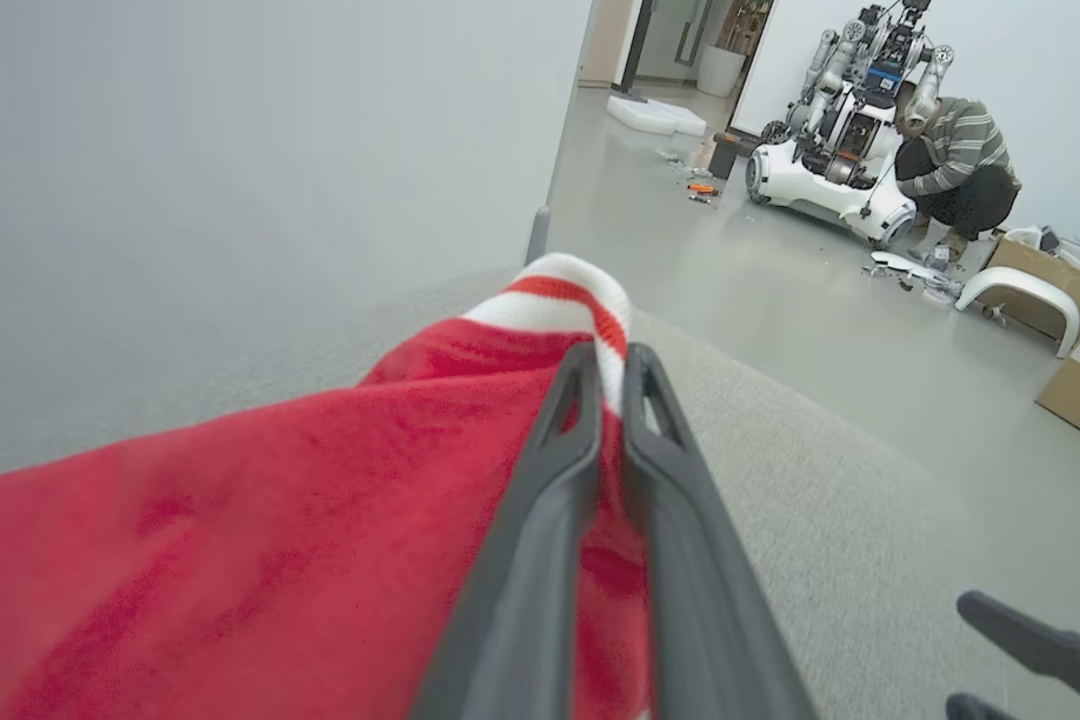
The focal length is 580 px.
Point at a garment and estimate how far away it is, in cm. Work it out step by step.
Location: (962, 137)
Edges: (953, 98), (959, 185)
Size in the image = sqrt((959 - 953)**2 + (185 - 98)**2) = 87 px
True size ~ 32.2 cm
Distance from the camera = focal length * true size / size in the image = 580 * 32.2 / 87 = 214.7 cm
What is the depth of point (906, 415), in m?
1.371
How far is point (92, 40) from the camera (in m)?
0.445
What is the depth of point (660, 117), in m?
3.294
